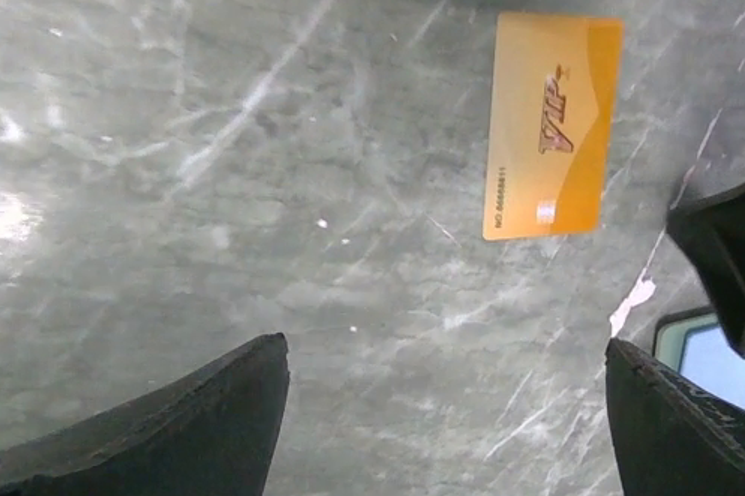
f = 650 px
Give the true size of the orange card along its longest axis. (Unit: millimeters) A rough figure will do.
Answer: 84
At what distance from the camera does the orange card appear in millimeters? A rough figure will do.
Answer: 242
